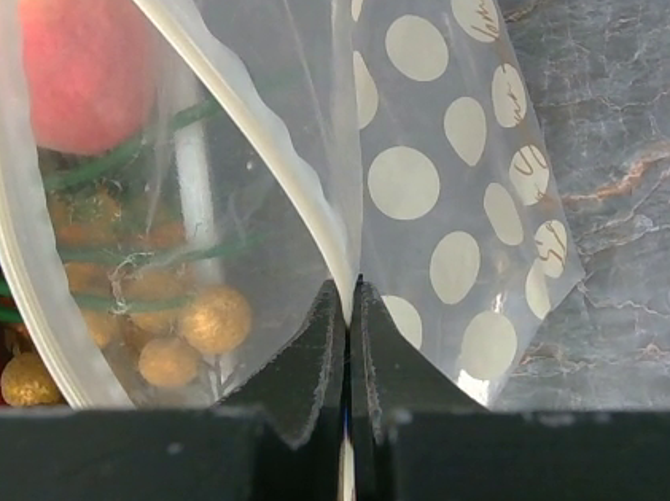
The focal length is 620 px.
For a two-finger grasp, how wide is the food at x=214, y=323 (millimeters)? Just the number. Answer: 20
please estimate depth for the food at x=214, y=323
Report lengths in millimeters. Just the number. Answer: 183
How far does the camera sit from the bag at x=158, y=175 (millimeters)? Just the number. Answer: 189
